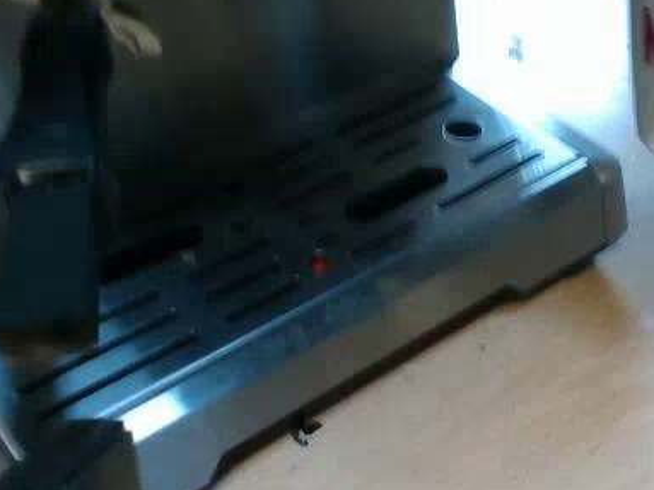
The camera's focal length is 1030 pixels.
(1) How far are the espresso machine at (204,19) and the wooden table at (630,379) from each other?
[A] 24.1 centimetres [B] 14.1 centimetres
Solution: [A]
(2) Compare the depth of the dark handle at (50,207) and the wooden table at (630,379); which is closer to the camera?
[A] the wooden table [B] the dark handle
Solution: [B]
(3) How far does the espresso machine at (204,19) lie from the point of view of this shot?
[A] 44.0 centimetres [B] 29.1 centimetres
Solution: [A]
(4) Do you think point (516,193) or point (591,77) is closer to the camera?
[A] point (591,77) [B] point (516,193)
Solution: [B]
